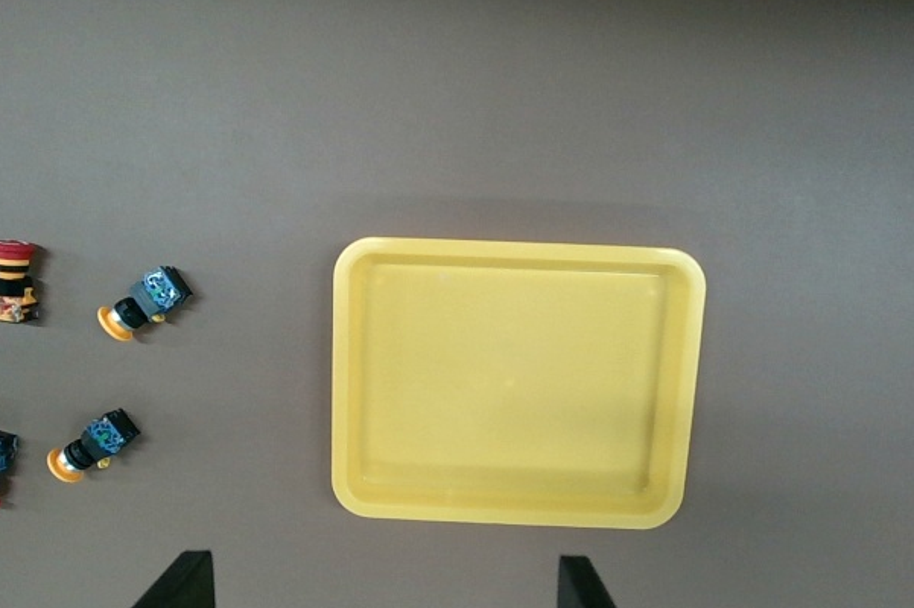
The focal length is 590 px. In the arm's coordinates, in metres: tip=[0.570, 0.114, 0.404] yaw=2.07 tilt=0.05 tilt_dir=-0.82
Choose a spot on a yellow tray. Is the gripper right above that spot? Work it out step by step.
Yellow tray: at (513, 377)
Where the gripper would land: (434, 361)
Gap right in the image ~ 0.076 m
Gap up in the image ~ -0.016 m
Image right, in the arm's axes = (cos(yaw), sin(yaw)) = (cos(2.07), sin(2.07)) = (-0.479, 0.878)
Image up, in the arm's axes = (-sin(yaw), cos(yaw)) = (-0.878, -0.479)
Move = gap right * image right + gap up * image up = 0.076 * (-0.479, 0.878) + (-0.016) * (-0.878, -0.479) = (-0.022, 0.074) m
Target = tip + move = (0.570, 0.114) + (-0.022, 0.074) = (0.548, 0.188) m
Distance to move = sqrt((-0.022)**2 + 0.074**2) = 0.077 m
Lined up (within 0.02 m)? 0.077 >= 0.02, so no
